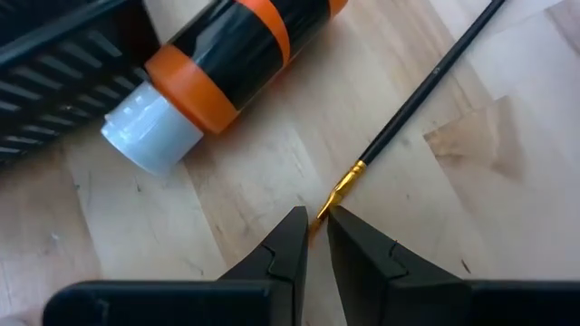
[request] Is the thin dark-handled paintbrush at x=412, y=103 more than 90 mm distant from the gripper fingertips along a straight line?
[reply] no
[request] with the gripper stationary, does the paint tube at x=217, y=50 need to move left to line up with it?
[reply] no
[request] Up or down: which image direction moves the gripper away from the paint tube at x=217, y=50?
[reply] down
